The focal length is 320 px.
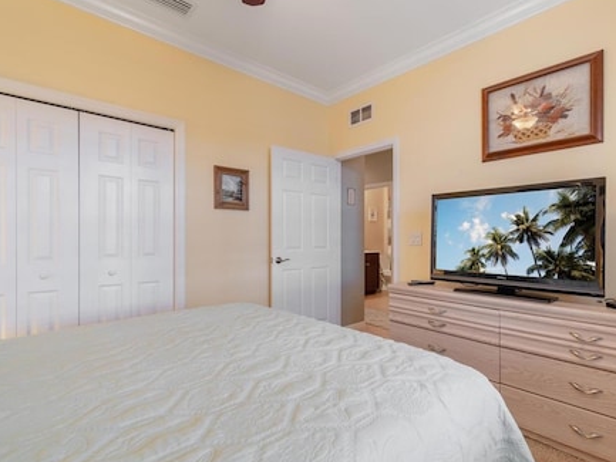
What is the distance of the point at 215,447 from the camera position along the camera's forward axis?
738mm

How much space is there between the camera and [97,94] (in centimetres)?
256

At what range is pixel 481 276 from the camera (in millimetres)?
2165

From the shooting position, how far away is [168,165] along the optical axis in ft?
9.36

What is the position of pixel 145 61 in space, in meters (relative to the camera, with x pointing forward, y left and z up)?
(2.75, 1.28, 1.36)

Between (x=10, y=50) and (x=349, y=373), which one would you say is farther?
(x=10, y=50)

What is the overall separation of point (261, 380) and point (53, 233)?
209cm

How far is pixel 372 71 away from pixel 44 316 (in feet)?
11.2

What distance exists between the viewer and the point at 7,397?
1.03 metres

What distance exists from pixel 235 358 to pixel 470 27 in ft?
9.61

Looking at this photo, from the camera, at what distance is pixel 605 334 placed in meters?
1.50

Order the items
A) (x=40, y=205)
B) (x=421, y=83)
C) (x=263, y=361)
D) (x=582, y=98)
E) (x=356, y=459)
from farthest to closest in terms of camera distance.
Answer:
(x=421, y=83)
(x=40, y=205)
(x=582, y=98)
(x=263, y=361)
(x=356, y=459)

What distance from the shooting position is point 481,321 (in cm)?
199

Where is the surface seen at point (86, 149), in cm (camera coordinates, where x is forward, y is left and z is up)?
(250, 157, 58)

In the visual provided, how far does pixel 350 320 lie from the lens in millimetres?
4241

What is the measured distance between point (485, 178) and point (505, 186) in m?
0.24

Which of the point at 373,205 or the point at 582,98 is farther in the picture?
the point at 373,205

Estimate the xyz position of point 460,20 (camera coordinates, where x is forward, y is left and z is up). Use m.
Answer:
(2.45, -1.22, 1.66)

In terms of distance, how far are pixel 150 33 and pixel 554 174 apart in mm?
3260

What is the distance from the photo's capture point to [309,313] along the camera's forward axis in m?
3.61

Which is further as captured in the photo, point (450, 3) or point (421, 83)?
point (421, 83)

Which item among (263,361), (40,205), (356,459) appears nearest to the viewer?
(356,459)

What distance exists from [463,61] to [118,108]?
2.78m
